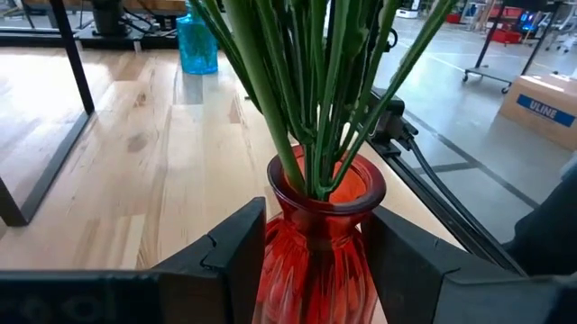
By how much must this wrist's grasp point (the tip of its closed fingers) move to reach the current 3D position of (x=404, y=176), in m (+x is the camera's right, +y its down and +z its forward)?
(0.102, -0.007, 0.176)

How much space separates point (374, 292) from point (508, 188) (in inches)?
83.53

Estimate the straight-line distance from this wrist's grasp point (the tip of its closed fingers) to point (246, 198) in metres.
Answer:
0.139

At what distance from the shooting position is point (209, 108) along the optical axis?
0.383 meters

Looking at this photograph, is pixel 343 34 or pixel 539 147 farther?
pixel 539 147

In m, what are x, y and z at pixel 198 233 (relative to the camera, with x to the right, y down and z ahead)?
(-0.064, 0.049, 0.204)

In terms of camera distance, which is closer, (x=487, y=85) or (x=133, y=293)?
(x=133, y=293)

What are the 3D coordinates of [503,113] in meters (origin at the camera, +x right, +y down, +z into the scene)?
(2.036, -0.482, 2.758)

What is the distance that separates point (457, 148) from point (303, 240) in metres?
2.396

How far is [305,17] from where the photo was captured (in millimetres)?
68

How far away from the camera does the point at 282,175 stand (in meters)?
0.095

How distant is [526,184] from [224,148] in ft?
7.134

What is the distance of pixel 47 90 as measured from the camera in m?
0.395

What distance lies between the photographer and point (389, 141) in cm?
32.8

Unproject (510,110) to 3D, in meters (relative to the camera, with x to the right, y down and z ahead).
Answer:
(2.054, -0.504, 2.690)

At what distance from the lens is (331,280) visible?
0.316ft

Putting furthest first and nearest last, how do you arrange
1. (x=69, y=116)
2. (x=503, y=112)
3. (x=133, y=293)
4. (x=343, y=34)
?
1. (x=503, y=112)
2. (x=69, y=116)
3. (x=343, y=34)
4. (x=133, y=293)

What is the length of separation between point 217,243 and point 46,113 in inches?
15.19

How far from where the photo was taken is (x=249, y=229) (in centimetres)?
7.9

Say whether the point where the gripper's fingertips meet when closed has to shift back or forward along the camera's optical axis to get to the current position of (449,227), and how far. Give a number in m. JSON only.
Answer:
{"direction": "forward", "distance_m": 0.123}

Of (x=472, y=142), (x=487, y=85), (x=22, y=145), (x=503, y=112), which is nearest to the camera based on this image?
(x=22, y=145)

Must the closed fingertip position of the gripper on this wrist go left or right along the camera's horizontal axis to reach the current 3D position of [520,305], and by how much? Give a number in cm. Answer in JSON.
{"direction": "right", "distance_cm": 2.3}

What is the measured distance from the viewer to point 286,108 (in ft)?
0.263

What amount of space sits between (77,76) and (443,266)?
1.314ft

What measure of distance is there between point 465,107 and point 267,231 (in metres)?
3.292

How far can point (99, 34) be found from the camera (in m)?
0.589

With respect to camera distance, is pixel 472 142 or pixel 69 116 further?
pixel 472 142
